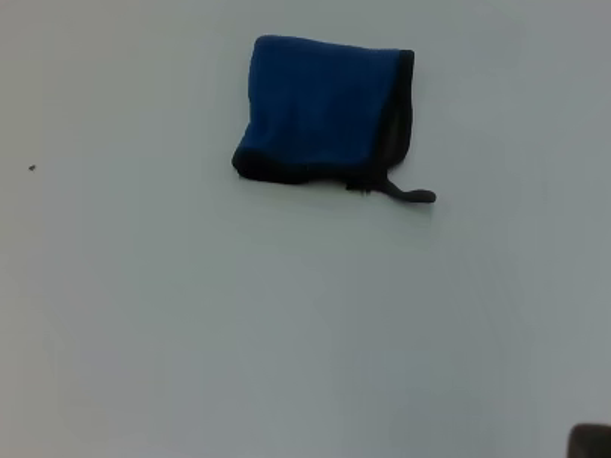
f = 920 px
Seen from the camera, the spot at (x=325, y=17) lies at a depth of 0.65 meters.
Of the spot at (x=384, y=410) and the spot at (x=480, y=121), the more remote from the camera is the spot at (x=480, y=121).
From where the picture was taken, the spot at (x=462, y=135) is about 0.59 meters away.
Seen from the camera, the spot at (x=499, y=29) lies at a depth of 0.64 meters.
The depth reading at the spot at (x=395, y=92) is 0.60 meters.
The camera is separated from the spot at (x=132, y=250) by 0.55 meters.
